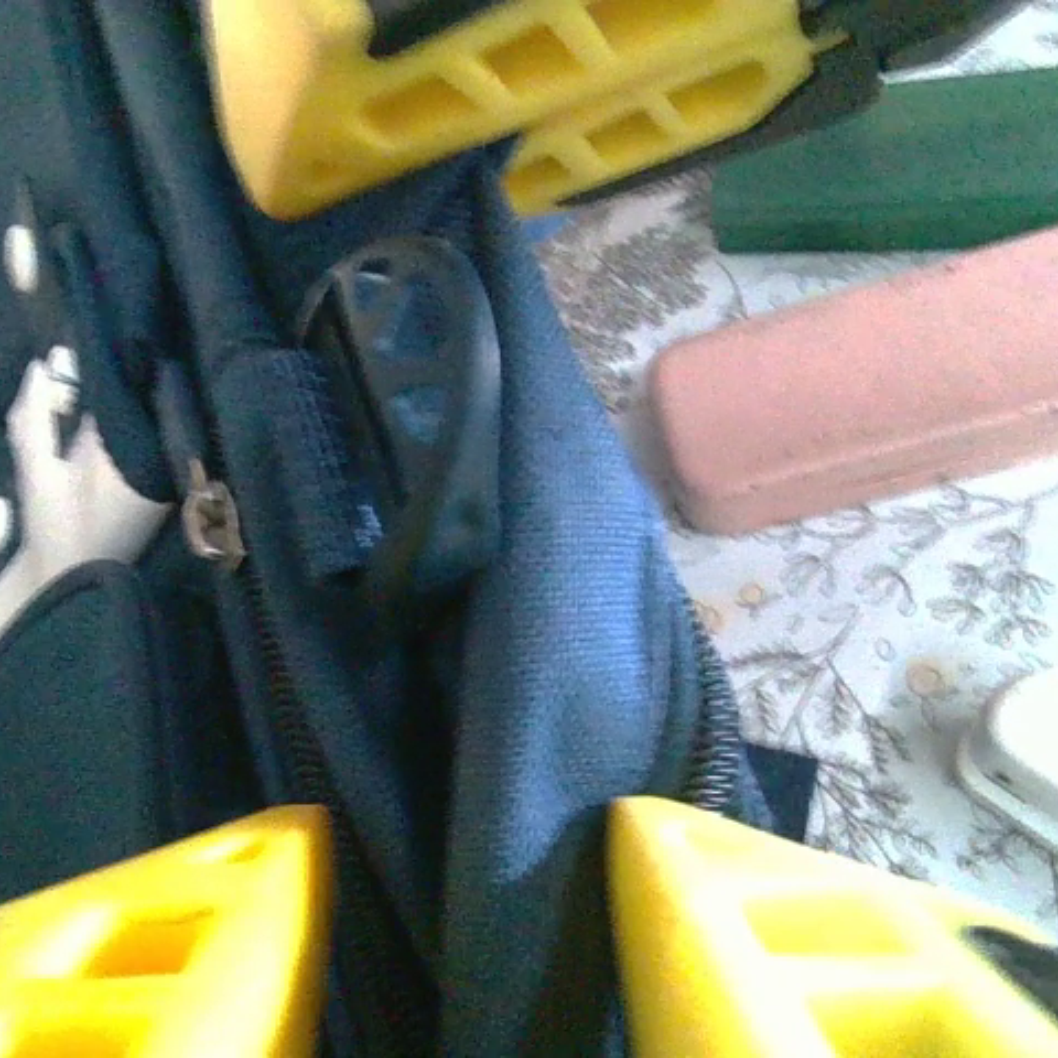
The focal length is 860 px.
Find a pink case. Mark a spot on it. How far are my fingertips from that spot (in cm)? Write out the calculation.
Where the fingertips would meet: pixel (471, 844), depth ≈ 9.4 cm
Pink case: pixel (992, 358), depth ≈ 25.7 cm
Forward = object depth - fingertip depth = 25.7 - 9.4 = 16.3 cm
Right of the fingertips ≈ 16.1 cm
Down from the fingertips ≈ -8.6 cm
Straight-line distance = √(forward² + right² + down²) = √(16.3² + 16.1² + (-8.6)²) = 24.5 cm
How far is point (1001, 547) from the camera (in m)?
0.258
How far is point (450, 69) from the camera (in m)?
0.075
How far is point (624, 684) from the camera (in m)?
0.090
